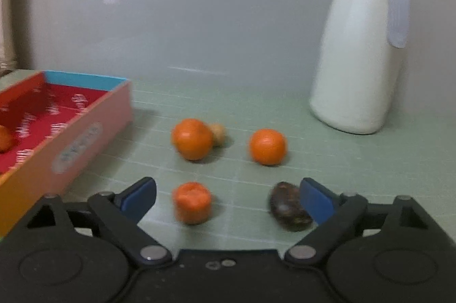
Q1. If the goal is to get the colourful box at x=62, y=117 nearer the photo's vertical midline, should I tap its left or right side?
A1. left

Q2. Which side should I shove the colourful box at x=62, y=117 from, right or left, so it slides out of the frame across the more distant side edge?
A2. left

